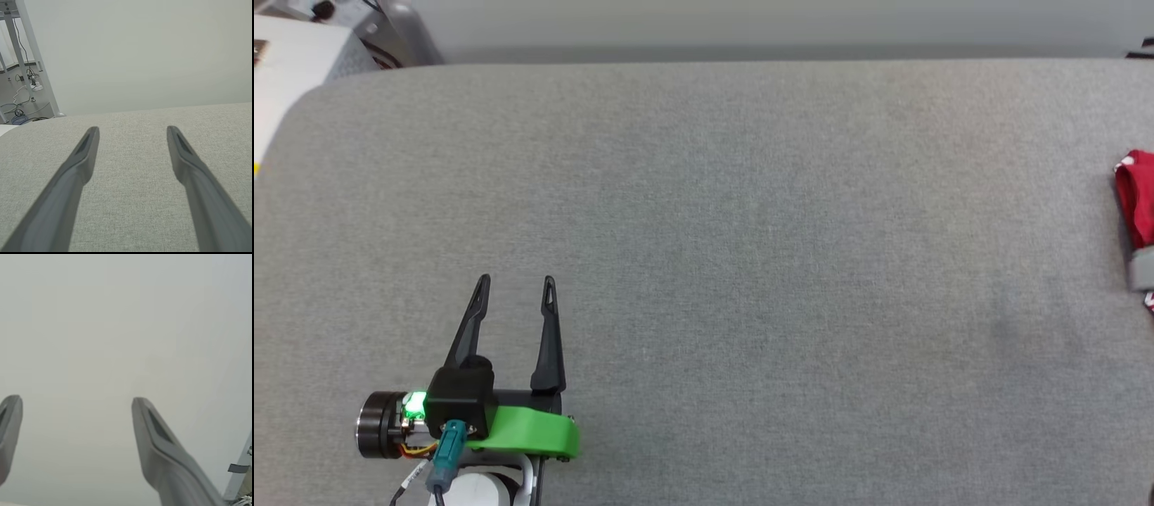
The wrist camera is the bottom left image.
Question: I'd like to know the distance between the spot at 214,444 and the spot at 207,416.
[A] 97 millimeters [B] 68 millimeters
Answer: B

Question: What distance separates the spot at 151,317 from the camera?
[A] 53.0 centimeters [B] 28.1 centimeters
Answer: A

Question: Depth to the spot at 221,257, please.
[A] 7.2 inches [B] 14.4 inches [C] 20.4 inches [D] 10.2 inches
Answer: C

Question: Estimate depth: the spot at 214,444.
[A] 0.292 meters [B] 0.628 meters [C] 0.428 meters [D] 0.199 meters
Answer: B

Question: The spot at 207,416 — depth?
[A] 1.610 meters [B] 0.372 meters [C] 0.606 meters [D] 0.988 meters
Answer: C

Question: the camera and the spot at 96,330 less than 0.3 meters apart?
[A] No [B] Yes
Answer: A

